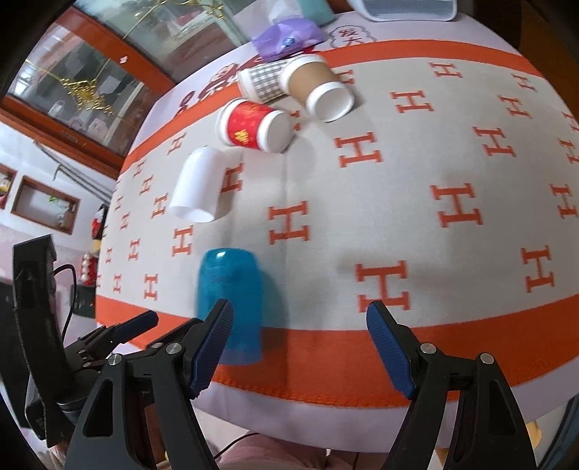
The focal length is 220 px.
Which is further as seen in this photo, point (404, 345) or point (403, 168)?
point (403, 168)

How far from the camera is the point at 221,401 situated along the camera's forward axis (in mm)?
227

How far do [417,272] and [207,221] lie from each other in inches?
10.63

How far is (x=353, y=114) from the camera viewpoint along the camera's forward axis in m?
0.247

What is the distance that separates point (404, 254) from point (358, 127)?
166 millimetres

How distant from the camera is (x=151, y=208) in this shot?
381mm

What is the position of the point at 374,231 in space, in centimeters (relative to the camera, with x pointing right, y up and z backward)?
(7.3, 1.6, -20.7)

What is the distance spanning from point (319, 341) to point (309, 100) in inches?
10.50

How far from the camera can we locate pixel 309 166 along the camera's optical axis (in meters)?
0.252

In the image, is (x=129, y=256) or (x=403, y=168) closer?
(x=403, y=168)

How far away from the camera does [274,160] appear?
0.275 metres

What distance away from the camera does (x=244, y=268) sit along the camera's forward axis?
0.660 ft

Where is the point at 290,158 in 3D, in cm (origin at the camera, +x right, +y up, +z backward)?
(-1.0, 11.4, -26.5)

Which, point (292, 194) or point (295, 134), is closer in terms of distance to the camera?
point (292, 194)

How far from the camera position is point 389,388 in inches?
6.52

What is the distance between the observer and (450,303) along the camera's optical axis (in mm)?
164

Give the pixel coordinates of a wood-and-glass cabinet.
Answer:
[83, 72]

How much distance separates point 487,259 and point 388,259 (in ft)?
0.344
